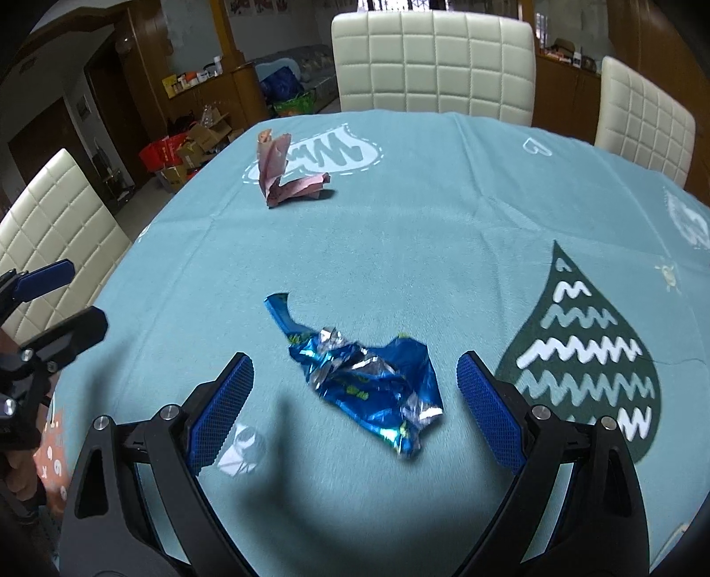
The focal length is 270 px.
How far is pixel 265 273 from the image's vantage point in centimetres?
19.0

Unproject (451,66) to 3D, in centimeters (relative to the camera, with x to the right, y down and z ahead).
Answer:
(17.9, -40.3, 36.2)

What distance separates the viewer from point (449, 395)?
0.123 m

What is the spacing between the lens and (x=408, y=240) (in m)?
0.190

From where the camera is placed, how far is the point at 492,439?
2.91 inches

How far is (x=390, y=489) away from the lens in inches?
3.88

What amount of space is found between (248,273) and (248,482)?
5.60 inches

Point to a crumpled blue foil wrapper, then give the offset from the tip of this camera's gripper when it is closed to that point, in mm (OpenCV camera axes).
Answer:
(368, 377), offset (5, 2, -19)

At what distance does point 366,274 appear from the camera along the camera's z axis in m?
0.177

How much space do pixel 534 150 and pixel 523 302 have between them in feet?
0.832

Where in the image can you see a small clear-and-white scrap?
(244,450)

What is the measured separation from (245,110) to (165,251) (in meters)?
2.042

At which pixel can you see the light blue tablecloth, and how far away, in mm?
(443,213), 203 mm

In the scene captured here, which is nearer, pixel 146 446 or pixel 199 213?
pixel 146 446

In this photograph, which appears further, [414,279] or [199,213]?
[199,213]

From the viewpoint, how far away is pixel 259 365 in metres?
0.146

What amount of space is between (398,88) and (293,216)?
1.311 feet

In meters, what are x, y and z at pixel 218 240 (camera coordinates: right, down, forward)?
(-0.123, -0.040, 0.224)

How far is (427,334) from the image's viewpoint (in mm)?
145

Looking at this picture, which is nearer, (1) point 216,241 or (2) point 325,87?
(1) point 216,241
